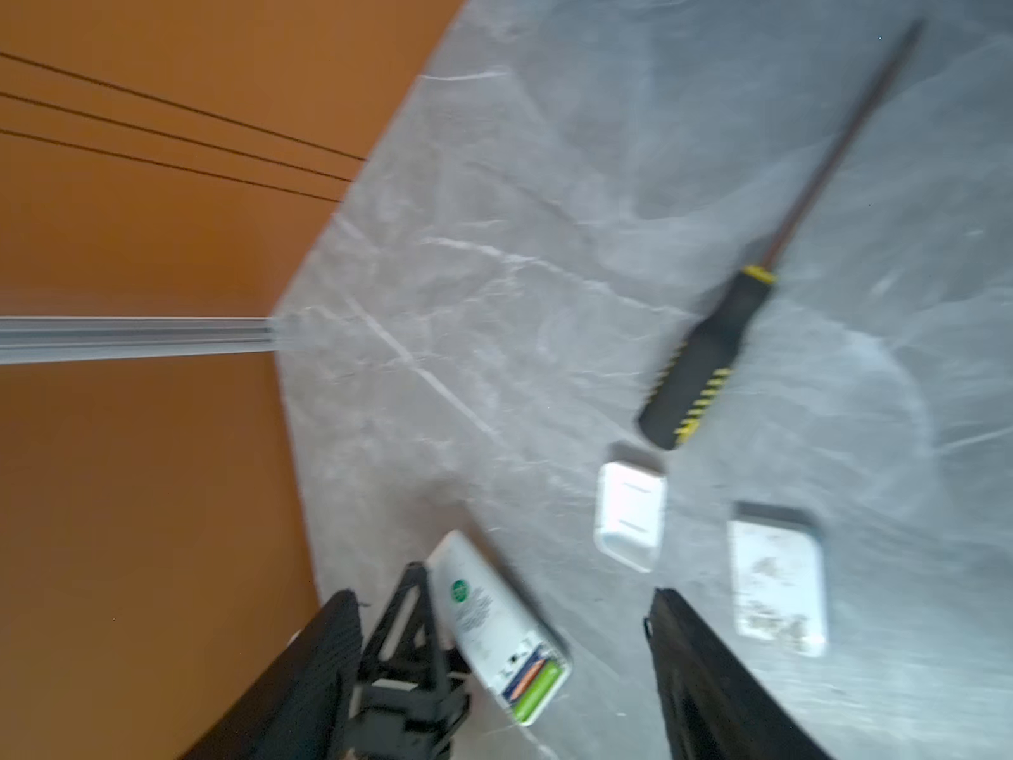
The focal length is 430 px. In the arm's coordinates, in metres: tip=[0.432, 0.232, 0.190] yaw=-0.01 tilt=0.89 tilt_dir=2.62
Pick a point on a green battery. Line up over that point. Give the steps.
Green battery: at (538, 688)
Where the gripper would land: (754, 455)
Offset right in the image ≈ -0.123 m
Offset up in the image ≈ -0.177 m
Image right, in the arm's axes = (cos(yaw), sin(yaw)) = (cos(-0.01), sin(-0.01)) = (1.000, -0.010)
Image up, in the arm's axes = (-sin(yaw), cos(yaw)) = (0.010, 1.000)
Move = offset right * image right + offset up * image up = -0.123 * (1.000, -0.010) + (-0.177) * (0.010, 1.000) = (-0.125, -0.176) m
New position = tip + move = (0.432, 0.232) + (-0.125, -0.176) = (0.307, 0.056) m
Distance to move = sqrt((-0.125)^2 + (-0.176)^2) = 0.216 m
Lined up already (within 0.02 m)? 0.216 >= 0.02, so no
